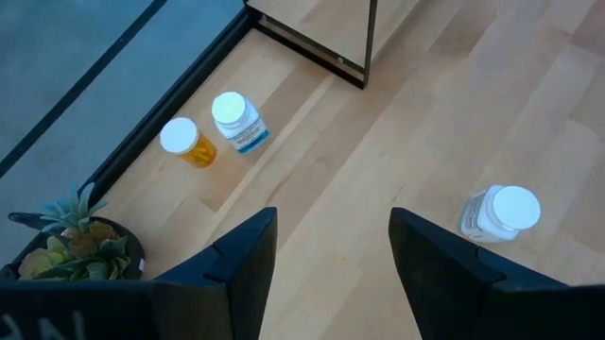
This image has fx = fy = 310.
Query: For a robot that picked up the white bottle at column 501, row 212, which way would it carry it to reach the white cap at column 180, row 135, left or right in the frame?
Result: Left
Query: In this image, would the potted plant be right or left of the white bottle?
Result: Left
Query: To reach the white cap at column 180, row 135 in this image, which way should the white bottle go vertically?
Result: Up
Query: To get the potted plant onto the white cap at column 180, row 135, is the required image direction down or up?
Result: Up
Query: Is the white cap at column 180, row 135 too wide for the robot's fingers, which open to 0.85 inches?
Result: Yes
